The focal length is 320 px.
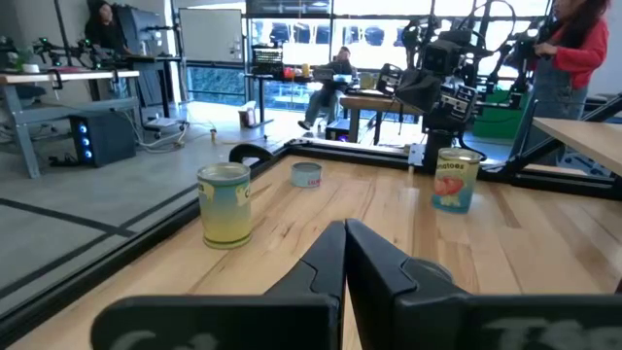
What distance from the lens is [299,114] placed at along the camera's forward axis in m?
4.882

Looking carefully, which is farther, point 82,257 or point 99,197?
point 99,197

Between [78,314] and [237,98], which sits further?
[237,98]

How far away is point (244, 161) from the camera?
0.733 meters

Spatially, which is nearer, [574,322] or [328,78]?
[574,322]

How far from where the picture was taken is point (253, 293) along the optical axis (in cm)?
34.2

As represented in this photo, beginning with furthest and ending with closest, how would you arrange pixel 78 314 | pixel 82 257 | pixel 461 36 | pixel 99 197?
1. pixel 99 197
2. pixel 82 257
3. pixel 461 36
4. pixel 78 314

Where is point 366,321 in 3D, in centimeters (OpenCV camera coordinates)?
(1.3, 3.6, 7.8)

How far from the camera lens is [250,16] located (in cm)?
450.1

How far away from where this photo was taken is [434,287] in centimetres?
6.1

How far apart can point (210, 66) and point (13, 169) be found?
9.839ft

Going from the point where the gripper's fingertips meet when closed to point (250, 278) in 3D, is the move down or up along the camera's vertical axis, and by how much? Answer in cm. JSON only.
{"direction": "down", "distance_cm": 9.7}

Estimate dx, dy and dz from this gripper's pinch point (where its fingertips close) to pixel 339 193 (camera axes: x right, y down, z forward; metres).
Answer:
(0.038, 0.010, 0.491)

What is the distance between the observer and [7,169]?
2.831m

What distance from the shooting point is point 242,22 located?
182.33 inches

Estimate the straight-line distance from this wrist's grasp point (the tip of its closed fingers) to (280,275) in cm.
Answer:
28.4

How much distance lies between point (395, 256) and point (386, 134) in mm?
3176

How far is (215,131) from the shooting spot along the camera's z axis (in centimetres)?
422.6

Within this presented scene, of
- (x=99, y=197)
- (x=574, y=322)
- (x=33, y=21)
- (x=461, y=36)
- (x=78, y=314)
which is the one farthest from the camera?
(x=33, y=21)

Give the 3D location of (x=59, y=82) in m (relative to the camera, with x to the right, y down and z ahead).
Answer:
(-2.152, -0.814, 2.636)

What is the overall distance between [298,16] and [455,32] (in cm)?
428.0

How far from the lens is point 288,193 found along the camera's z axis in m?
0.591

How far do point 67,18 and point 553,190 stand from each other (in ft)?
15.106

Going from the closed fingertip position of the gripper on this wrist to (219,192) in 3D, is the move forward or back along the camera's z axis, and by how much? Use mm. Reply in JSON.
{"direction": "forward", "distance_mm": 278}

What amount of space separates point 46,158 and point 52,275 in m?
2.108

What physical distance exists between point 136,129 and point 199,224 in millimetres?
3484

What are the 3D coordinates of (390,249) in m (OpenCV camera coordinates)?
(0.019, 0.018, 0.081)
